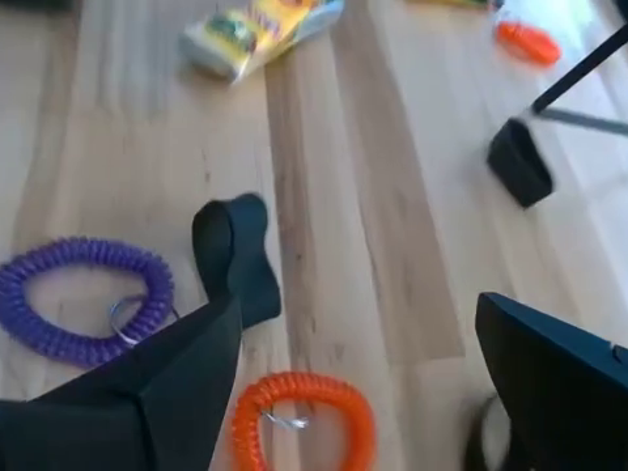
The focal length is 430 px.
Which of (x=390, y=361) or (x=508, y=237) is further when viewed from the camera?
(x=508, y=237)

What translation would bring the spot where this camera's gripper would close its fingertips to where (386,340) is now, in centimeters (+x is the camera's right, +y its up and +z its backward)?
(1.8, -2.8, -7.9)

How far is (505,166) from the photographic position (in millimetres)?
256

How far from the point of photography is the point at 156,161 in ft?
0.610

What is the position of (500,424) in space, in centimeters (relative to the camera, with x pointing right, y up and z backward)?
(8.5, -8.6, -18.9)

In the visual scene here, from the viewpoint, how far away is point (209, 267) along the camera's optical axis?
16.4 cm

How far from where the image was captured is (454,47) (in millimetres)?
307

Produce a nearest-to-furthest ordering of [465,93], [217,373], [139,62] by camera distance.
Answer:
[217,373]
[139,62]
[465,93]

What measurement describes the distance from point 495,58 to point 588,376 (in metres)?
0.315

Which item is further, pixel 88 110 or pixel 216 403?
pixel 88 110

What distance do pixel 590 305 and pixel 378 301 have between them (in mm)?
143

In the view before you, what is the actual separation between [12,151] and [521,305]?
18.6 centimetres

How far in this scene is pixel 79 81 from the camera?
18.9cm

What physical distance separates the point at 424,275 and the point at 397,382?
0.056 meters

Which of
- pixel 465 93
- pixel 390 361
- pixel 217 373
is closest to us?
pixel 217 373

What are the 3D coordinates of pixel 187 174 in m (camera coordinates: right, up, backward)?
(-0.056, 0.027, -0.189)

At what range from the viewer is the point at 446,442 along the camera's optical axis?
0.583ft

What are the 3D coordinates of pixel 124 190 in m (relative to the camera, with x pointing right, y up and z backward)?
(-0.077, 0.019, -0.176)

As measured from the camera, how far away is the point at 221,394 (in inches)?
3.55

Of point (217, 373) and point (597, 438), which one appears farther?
point (217, 373)

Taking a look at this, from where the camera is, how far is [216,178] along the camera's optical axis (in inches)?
7.60

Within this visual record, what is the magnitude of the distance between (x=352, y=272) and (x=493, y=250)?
9.2 centimetres

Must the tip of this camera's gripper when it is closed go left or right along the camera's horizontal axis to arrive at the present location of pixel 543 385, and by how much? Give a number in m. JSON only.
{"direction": "right", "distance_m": 0.029}

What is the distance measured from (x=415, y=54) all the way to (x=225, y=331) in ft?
0.848

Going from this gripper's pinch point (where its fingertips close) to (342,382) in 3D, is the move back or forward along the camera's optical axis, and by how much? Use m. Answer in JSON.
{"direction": "forward", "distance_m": 0.062}

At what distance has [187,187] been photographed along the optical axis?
0.186 metres

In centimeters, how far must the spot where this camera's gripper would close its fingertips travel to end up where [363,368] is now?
8.0
